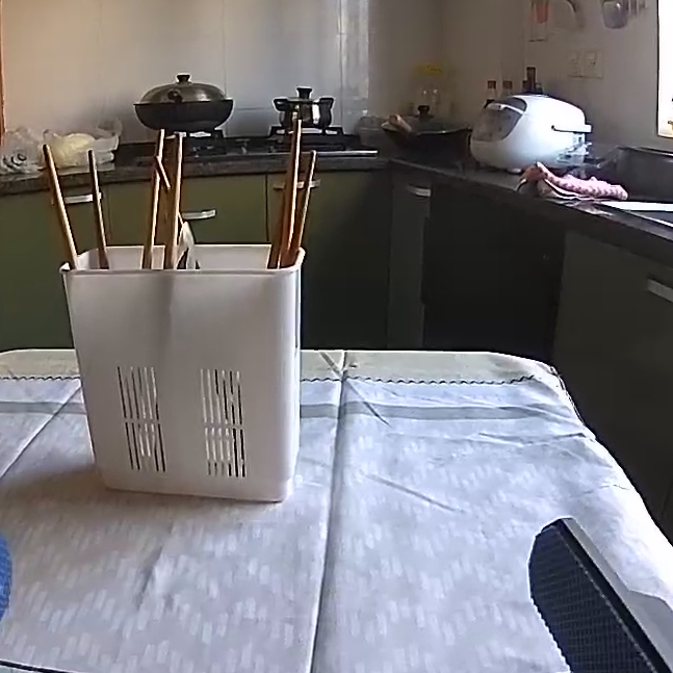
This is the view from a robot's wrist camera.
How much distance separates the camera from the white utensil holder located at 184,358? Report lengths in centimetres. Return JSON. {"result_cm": 38.0}
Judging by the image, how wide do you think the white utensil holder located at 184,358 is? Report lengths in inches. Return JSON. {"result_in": 5.5}
